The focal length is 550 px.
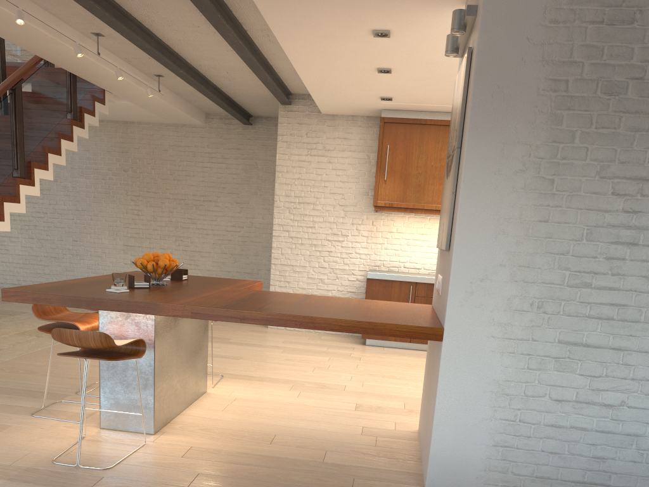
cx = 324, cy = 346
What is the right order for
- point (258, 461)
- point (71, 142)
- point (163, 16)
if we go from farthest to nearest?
point (71, 142) > point (163, 16) > point (258, 461)

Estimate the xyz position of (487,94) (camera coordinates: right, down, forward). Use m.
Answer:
(0.78, -1.20, 2.64)

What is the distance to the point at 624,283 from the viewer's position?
8.94 feet

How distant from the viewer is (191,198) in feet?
29.5

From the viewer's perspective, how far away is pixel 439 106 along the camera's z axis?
6.17 meters

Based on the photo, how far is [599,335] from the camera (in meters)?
2.79

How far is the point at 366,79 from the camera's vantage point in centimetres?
529

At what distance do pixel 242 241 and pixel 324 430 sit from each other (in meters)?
5.77

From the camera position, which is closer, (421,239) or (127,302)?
(127,302)

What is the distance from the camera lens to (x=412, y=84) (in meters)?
5.33

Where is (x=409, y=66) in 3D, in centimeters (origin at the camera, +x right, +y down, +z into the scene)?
(74, -243, 480)

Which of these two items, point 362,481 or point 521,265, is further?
point 362,481

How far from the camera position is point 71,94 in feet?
21.2

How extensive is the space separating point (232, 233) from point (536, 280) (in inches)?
272

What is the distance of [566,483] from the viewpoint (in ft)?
9.70

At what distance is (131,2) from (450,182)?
3218 millimetres

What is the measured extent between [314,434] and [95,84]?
5.25 meters

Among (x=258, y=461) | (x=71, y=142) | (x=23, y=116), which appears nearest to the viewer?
(x=258, y=461)

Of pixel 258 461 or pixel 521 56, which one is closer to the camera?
pixel 521 56

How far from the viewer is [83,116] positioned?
6721 millimetres

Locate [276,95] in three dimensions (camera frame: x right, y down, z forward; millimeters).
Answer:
(-576, -2979, 6559)

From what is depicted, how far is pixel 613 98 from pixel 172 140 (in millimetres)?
7617

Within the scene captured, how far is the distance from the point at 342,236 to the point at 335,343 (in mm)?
1439
